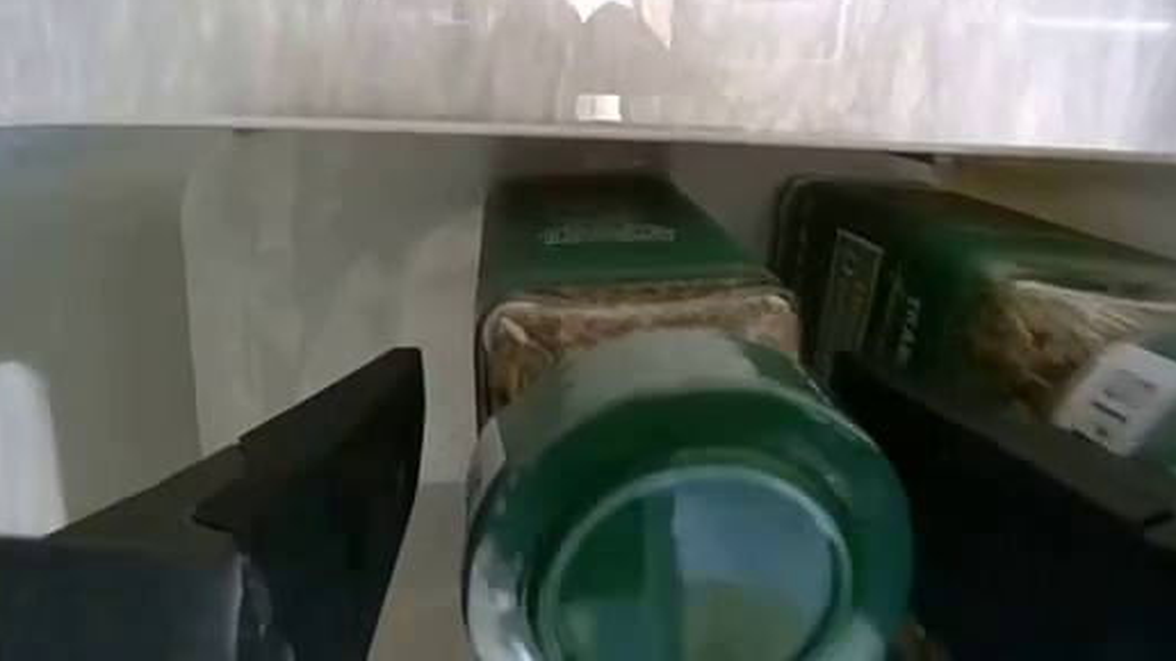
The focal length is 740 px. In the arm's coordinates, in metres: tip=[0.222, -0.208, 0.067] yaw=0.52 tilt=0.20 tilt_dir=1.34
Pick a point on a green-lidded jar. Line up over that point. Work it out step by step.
Green-lidded jar: pixel (687, 502)
Going straight down, the gripper lands at: (633, 379)
Error right in the image: about -0.005 m (as if seen from straight overhead; perspective puts the point's pixel right of the landing spot)
Error up in the image: about 0.004 m
Image right, in the arm's axes = (cos(yaw), sin(yaw)) = (cos(0.52), sin(0.52)) = (0.868, 0.497)
Image up, in the arm's axes = (-sin(yaw), cos(yaw)) = (-0.497, 0.868)
Move = error right * image right + error up * image up = -0.005 * (0.868, 0.497) + 0.004 * (-0.497, 0.868) = (-0.006, 0.001) m
Goal = tip + move = (0.222, -0.208) + (-0.006, 0.001) = (0.216, -0.207) m
Length of the move = sqrt((-0.006)^2 + 0.001^2) = 0.006 m
Lined up to begin with (within 0.02 m)? 0.006 < 0.02, so yes
